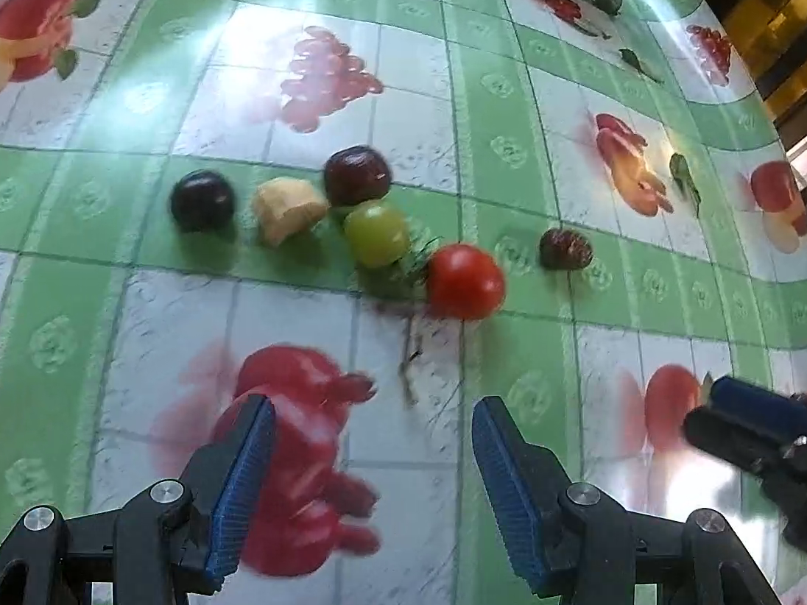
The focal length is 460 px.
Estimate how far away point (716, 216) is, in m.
0.284
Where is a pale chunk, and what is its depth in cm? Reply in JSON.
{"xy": [286, 207], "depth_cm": 17.1}
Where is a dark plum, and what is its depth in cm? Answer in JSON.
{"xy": [356, 176], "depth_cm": 18.4}
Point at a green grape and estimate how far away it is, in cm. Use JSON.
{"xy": [378, 232], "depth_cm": 17.7}
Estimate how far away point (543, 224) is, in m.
0.227
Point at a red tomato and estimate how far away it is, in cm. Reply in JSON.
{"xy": [465, 282], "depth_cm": 17.4}
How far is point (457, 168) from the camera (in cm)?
22.6
